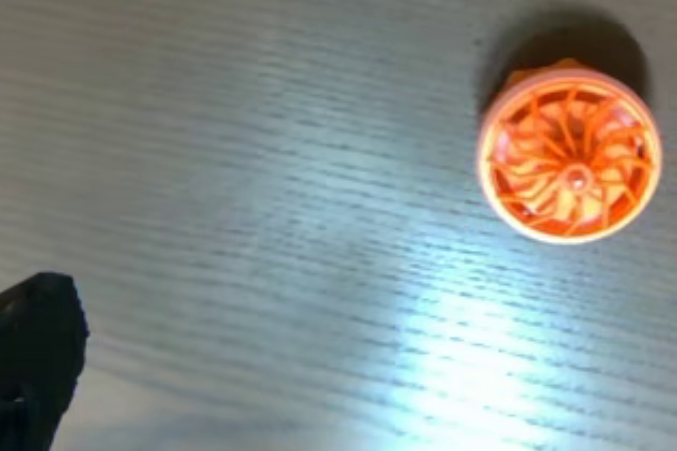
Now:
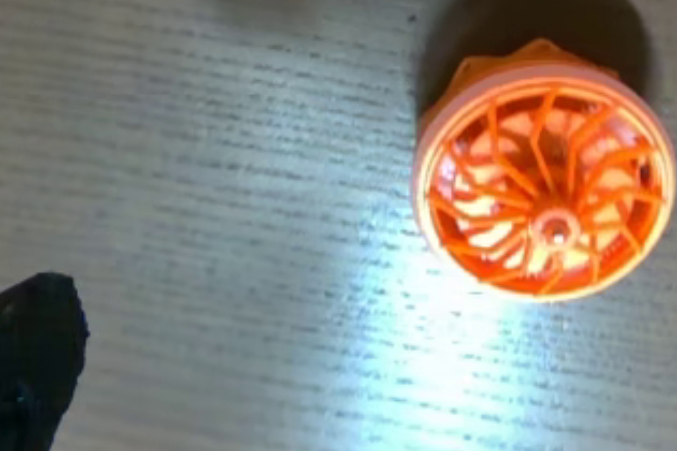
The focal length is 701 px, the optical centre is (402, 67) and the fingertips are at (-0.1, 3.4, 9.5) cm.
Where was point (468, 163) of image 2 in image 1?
[517, 137]
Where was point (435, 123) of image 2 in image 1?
[494, 108]
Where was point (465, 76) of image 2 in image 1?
[514, 80]
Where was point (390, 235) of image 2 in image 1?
[455, 203]
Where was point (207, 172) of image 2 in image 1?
[325, 151]
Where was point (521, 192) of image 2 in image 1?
[553, 154]
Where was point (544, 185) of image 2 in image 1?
[569, 151]
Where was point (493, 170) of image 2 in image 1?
[534, 142]
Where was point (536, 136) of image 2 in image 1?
[563, 118]
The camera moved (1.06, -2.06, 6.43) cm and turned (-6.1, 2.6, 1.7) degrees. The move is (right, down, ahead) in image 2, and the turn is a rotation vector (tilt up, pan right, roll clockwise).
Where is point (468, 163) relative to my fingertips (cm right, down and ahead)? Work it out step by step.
Match in image 1: (517, 137)
Lens distortion: small
Corrected for the turn = (517, 137) rotated by (6.1, -2.6, -1.7) degrees = (485, 59)
Shift in y = 59 - 163 = -104 px
Pixels from centre = 59 - 67 = -8 px
Depth = (focal length * move down - pixels from centre * move ahead) / shift = (701 * (-2.06) - (-8) * 6.43) / (-104) = (-1444.06 - (-51.44)) / (-104) = -1392.62 / (-104) = 13.4 cm
Right of the camera = (x - centre x) * depth / focal length = (468 - 402) * 13.4 / 701 = 1.3 cm
Down from the camera = (y - centre y) * depth / focal length = (163 - 67) * 13.4 / 701 = 1.8 cm
From the fingertips = (right, down, depth) - fingertips = (1.3, 1.8, 13.4) - (-0.1, 3.4, 9.5) = (1.4, -1.6, 3.9) cm
Would the fingertips close on that exact spot? no
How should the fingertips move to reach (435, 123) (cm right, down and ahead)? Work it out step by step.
Match in image 1: (494, 108)
Lens distortion: small
Corrected for the turn = (494, 108) rotated by (6.1, -2.6, -1.7) degrees = (462, 31)
Shift in y = 31 - 123 = -92 px
Pixels from centre = 31 - 67 = -36 px
Depth = (focal length * move down - pixels from centre * move ahead) / shift = (701 * (-2.06) - (-36) * 6.43) / (-92) = (-1444.06 - (-231.48)) / (-92) = -1212.58 / (-92) = 13.2 cm
Right of the camera = (x - centre x) * depth / focal length = (435 - 402) * 13.2 / 701 = 0.6 cm
Down from the camera = (y - centre y) * depth / focal length = (123 - 67) * 13.2 / 701 = 1.1 cm
From the fingertips = (right, down, depth) - fingertips = (0.6, 1.1, 13.2) - (-0.1, 3.4, 9.5) = (0.7, -2.3, 3.7) cm
Would the fingertips close on that exact spot? no
